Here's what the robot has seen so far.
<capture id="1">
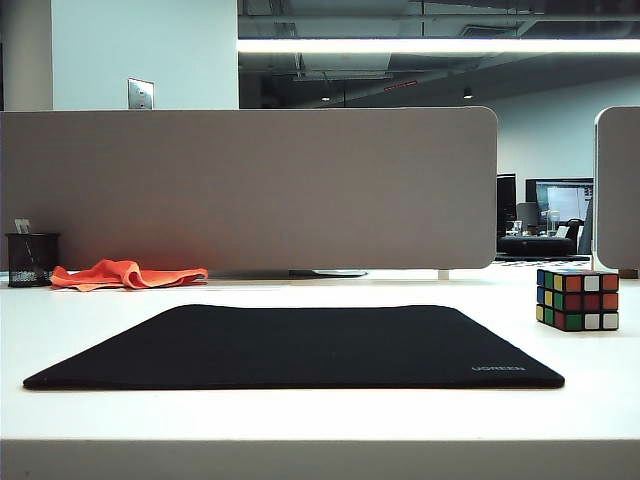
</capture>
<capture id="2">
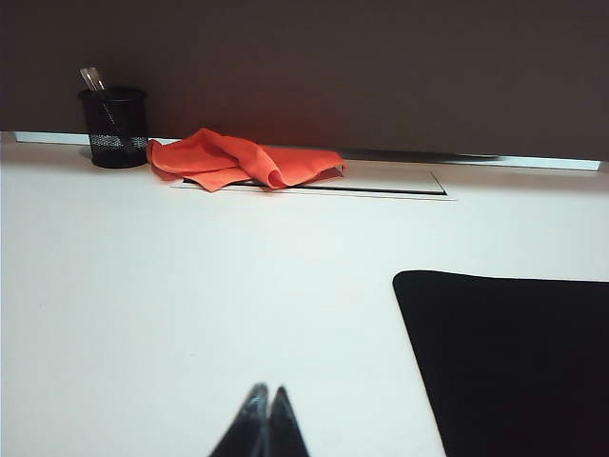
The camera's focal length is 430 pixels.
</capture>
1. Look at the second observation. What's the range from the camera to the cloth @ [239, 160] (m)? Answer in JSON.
{"estimate_m": 0.641}
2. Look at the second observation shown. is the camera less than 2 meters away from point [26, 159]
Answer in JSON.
{"estimate": true}
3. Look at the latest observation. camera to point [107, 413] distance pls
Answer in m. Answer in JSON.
{"estimate_m": 0.274}
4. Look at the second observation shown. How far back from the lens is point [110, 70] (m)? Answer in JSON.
{"estimate_m": 0.653}
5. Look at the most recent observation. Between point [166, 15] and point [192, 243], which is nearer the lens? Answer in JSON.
{"estimate": "point [192, 243]"}
